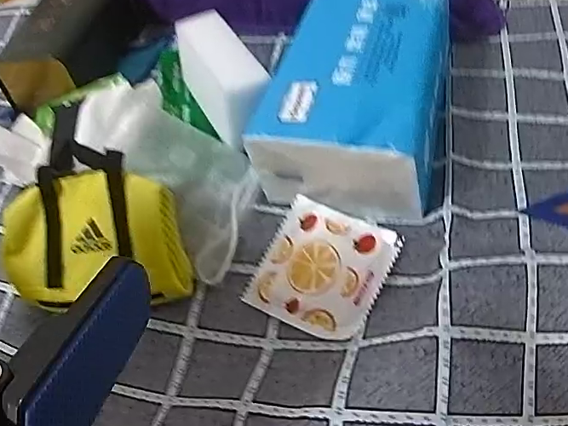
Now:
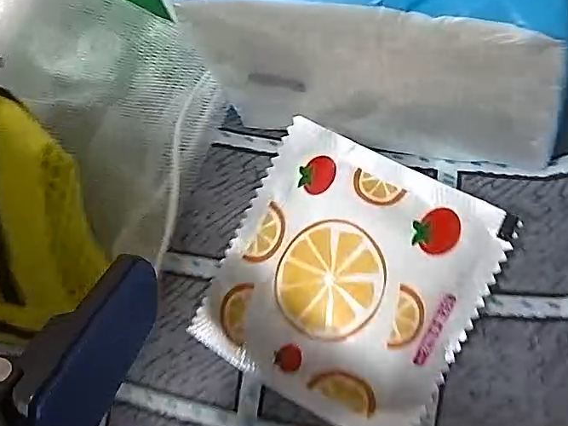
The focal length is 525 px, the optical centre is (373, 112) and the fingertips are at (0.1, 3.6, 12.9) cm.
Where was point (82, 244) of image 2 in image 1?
[181, 257]
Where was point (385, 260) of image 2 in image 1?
[340, 257]
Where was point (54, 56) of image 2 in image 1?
[156, 160]
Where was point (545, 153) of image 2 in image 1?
[420, 211]
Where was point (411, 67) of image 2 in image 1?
[351, 171]
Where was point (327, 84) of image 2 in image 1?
[313, 179]
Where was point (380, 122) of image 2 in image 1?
[338, 197]
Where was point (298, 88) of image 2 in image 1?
[299, 180]
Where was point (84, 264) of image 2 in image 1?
[183, 268]
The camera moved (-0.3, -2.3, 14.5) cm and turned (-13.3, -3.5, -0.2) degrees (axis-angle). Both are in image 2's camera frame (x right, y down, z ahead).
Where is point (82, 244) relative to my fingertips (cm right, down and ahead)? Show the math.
Same point in image 1: (181, 257)
Lens distortion: too large to triangulate
Depth: about 12.1 cm
Right of the camera: about -7.7 cm
Down from the camera: about 3.5 cm
Offset = (right, down, depth) - fingertips = (-7.7, 3.5, 12.1) - (0.1, 3.6, 12.9) = (-7.8, -0.1, -0.8) cm
Between the fingers? no
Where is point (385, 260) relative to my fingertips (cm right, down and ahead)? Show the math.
Same point in image 1: (340, 257)
Lens distortion: small
Without the rotation = (340, 257) rotated by (13.3, 3.5, 0.2) degrees = (373, 131)
Disparity in y = 131 - 260 = -129 px
Pixels from centre = 131 - 112 = 19 px
Depth = (focal length * move down - pixels from centre * move ahead) / disparity = (525 * (-2.3) - 19 * 14.5) / (-129) = (-1207.5 - 275.5) / (-129) = -1483 / (-129) = 11.5 cm
Right of the camera = (x - centre x) * depth / focal length = (385 - 373) * 11.5 / 525 = 0.3 cm
Down from the camera = (y - centre y) * depth / focal length = (260 - 112) * 11.5 / 525 = 3.2 cm
Offset = (right, down, depth) - fingertips = (0.3, 3.2, 11.5) - (0.1, 3.6, 12.9) = (0.2, -0.4, -1.4) cm
Between the fingers? yes
